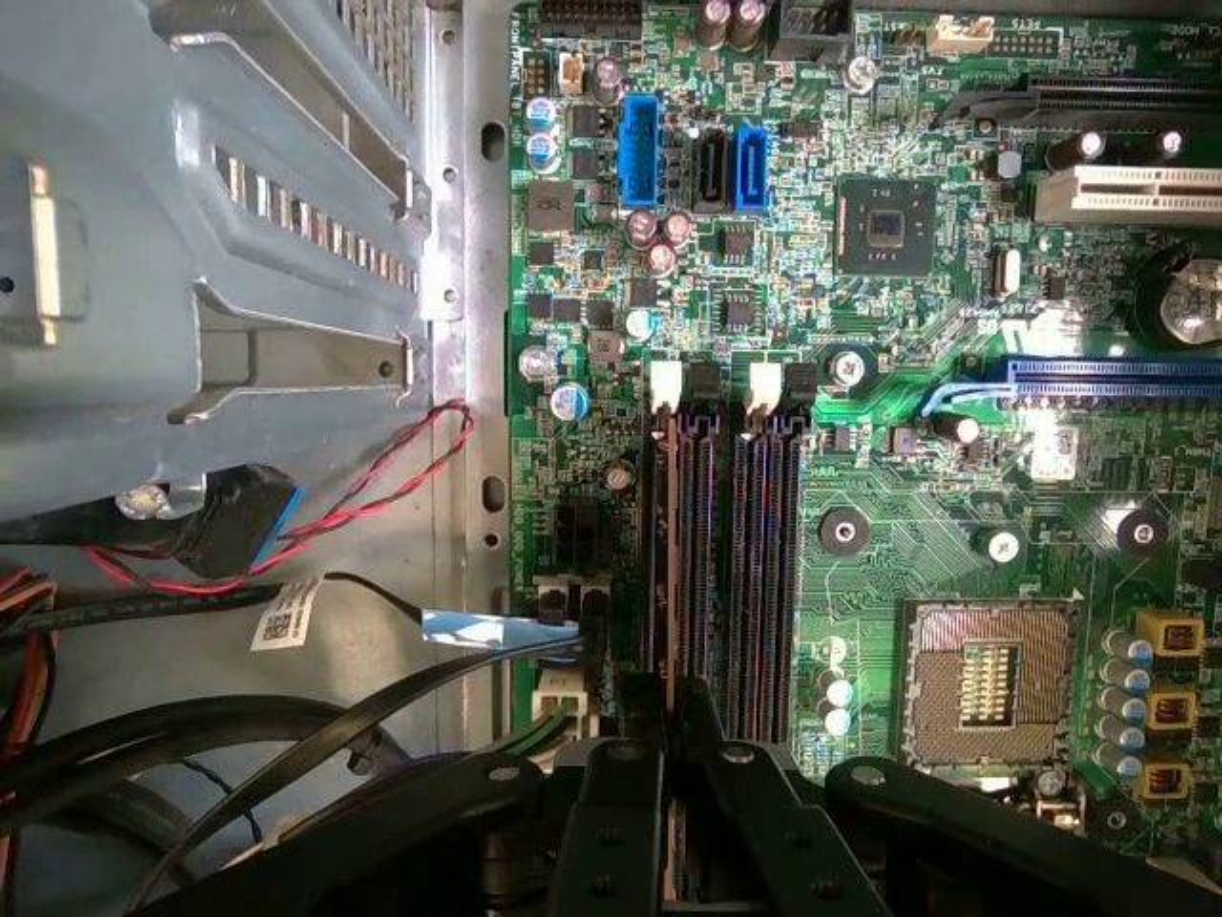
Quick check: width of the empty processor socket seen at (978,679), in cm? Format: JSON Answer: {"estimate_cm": 4.1}
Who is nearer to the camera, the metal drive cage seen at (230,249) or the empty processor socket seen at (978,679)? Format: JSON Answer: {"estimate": "metal drive cage"}
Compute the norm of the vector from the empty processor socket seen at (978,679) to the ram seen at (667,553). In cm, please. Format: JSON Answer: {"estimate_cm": 8.7}
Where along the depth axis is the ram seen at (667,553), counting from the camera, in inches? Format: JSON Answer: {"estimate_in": 6.7}
